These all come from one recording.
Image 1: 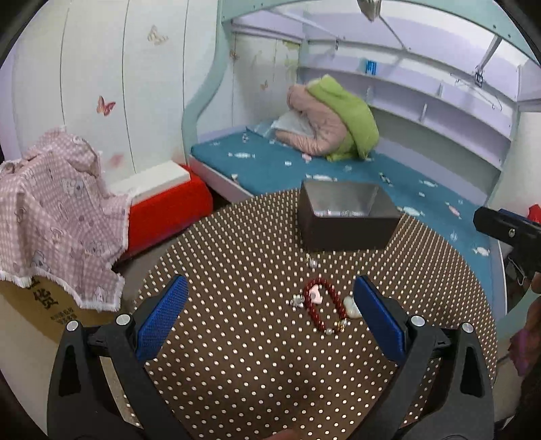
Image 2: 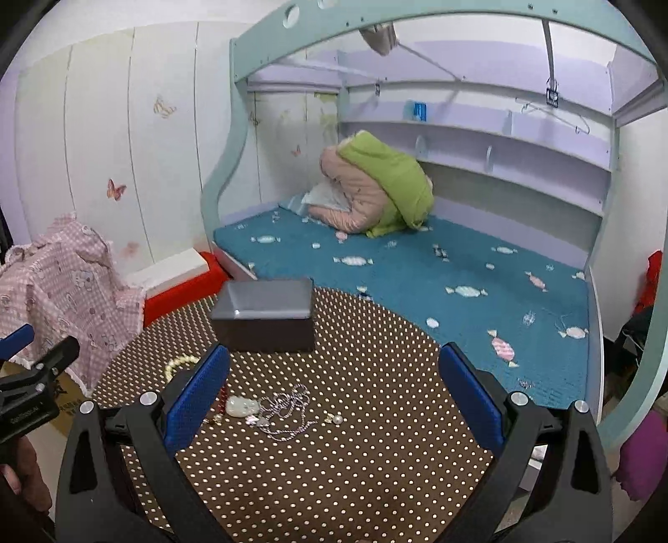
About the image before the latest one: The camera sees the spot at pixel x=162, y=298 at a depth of 0.08 m.
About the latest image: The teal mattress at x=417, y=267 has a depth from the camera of 1.08 m.
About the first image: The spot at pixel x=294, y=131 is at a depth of 1.33 m.
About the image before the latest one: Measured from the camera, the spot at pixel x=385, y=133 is 1.38 m away.
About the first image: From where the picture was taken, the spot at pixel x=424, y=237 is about 0.32 m away.
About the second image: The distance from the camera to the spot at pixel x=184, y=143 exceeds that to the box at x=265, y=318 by 0.82 m.
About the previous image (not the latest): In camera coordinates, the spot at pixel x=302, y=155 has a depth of 1.29 m.
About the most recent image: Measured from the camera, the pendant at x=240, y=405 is 0.27 m away.
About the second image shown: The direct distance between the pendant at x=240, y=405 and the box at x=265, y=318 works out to 0.12 m.
